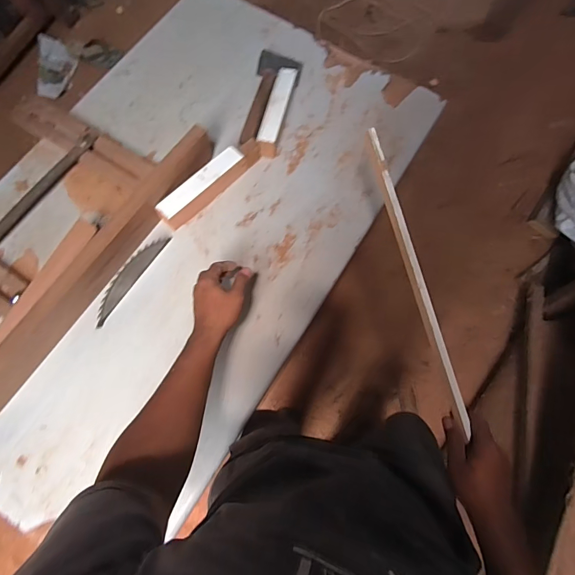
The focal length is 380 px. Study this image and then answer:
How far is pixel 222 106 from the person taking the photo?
0.917 m

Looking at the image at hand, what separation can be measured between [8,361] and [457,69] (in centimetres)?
203.8

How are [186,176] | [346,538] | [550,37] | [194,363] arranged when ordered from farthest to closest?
[550,37], [186,176], [194,363], [346,538]

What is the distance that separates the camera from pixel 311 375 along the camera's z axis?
142.0 cm

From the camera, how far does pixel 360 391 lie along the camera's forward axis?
140.5cm

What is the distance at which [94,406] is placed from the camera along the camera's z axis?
2.214 feet

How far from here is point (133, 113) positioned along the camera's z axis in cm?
88.4

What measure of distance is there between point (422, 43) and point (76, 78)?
157.2 centimetres

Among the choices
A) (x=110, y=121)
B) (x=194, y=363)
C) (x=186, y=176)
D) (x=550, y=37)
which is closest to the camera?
(x=194, y=363)

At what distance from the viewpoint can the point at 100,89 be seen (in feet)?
2.918

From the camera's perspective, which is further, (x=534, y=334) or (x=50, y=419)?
(x=534, y=334)

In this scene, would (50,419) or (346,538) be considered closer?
(346,538)

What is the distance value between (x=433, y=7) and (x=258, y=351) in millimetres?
1948

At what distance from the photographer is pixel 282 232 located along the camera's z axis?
2.665 feet

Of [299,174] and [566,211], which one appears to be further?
[566,211]

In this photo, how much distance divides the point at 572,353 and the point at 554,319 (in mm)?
210

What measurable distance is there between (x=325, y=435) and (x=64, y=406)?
89.8cm

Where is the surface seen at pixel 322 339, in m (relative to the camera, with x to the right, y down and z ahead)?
(0.131, 0.199, 1.475)

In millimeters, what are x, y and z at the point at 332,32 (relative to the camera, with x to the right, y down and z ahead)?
(204, -1172, 1793)

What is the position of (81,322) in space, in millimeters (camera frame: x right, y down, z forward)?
(-390, 67, 705)

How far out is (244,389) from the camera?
691 millimetres

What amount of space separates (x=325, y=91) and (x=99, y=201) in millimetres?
583

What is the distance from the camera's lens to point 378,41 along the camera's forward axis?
1794 millimetres
